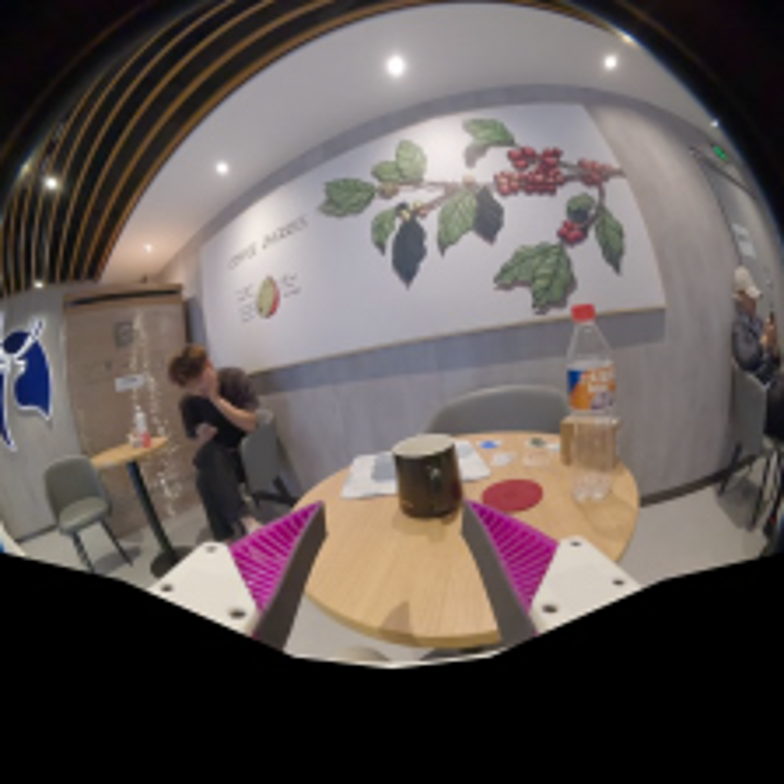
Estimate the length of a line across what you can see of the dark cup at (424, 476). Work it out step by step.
Real size ≈ 8.5 cm
Edge pixels: (396, 481), (455, 472)
Apparent size = √((455 − 396)² + (481 − 472)²) = 60 px
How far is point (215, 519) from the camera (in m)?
1.50
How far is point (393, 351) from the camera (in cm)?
157.4
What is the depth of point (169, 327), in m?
2.08
